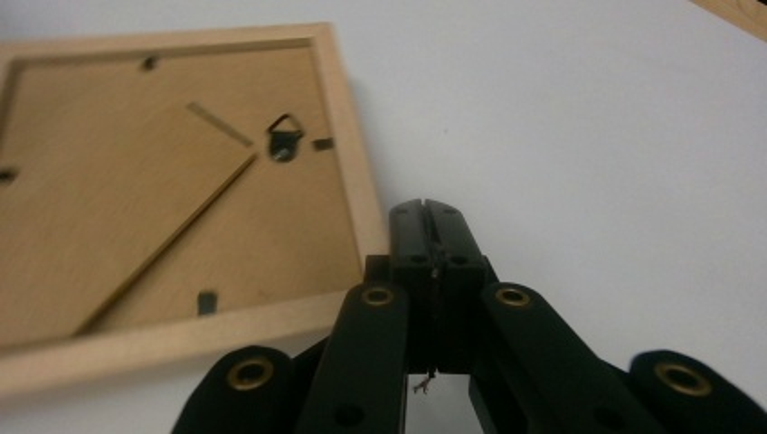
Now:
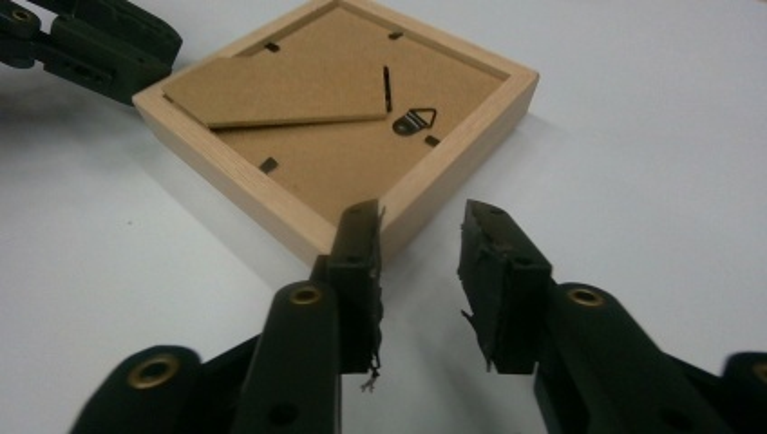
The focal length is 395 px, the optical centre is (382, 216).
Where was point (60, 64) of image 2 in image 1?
moved
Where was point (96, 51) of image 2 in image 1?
moved
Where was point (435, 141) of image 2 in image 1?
moved
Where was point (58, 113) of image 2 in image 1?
out of view
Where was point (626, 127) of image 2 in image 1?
[703, 266]
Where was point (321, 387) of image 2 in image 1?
on the gripper
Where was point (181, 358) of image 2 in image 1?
on the gripper
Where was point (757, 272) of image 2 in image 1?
out of view
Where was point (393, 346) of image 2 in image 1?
out of view
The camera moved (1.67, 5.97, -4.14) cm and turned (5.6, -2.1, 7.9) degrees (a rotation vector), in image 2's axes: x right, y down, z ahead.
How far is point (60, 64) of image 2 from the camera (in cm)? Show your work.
Match in image 1: it moved, so can't triangulate
Depth ≈ 15.7 cm
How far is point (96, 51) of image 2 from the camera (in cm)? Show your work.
Match in image 1: it moved, so can't triangulate
Depth ≈ 15.8 cm
